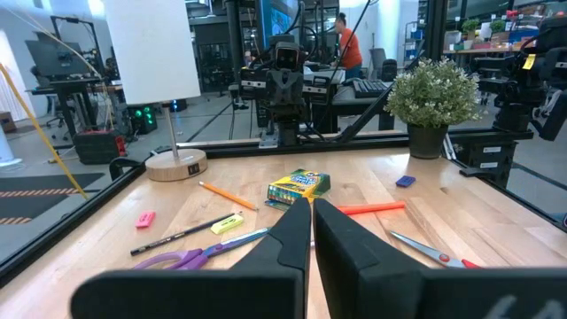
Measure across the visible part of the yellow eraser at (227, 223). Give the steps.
Physical span ≈ 5.0 cm
Edges: (212, 230), (242, 217)
Apparent span = √((242 - 212)² + (230 - 217)²) = 33 px
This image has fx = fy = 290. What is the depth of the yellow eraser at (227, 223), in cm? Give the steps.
Depth = focal length · physical span / apparent span = 290 · 5.0 / 33 = 43.9 cm
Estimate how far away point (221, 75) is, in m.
4.849
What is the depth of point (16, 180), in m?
3.132
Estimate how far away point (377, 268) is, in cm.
5.8
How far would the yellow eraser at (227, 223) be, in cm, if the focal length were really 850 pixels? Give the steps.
Depth = focal length · physical span / apparent span = 850 · 5.0 / 33 = 128.8 cm
